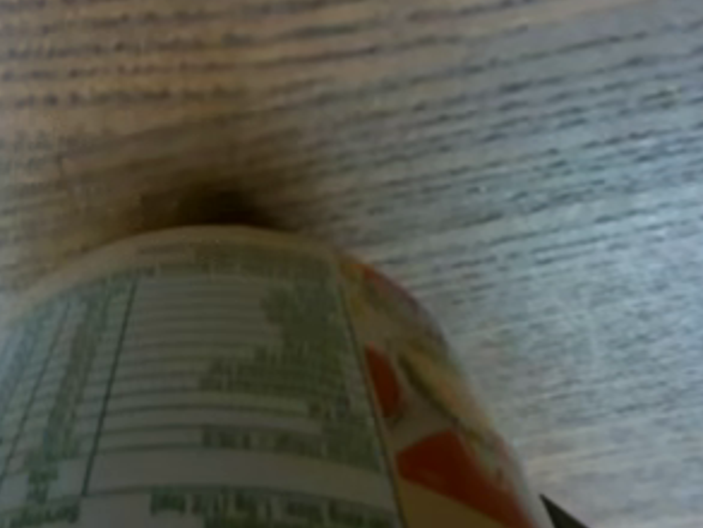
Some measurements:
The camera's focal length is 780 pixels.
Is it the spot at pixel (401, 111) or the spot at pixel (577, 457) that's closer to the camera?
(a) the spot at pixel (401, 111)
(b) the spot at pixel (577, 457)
(a)
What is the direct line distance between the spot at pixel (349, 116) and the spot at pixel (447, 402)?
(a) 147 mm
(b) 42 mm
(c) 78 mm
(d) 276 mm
(b)
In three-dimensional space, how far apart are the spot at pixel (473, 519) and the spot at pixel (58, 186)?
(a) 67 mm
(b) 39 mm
(a)
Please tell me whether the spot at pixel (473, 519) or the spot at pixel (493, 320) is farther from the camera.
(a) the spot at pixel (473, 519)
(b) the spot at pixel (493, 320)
(b)
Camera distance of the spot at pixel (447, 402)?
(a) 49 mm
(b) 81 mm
(b)
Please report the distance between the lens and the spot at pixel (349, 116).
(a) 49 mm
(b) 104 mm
(b)
